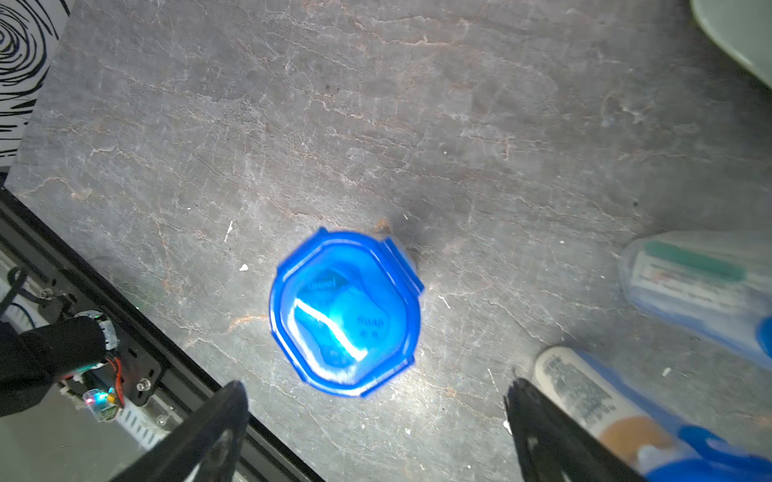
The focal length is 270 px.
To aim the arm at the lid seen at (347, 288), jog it 0.7 inches to the left and 0.0 inches up.
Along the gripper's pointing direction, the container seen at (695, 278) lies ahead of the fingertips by 3.4 inches.
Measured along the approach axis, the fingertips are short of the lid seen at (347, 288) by 2.2 inches.
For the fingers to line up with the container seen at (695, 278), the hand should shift 8.1 inches to the right.
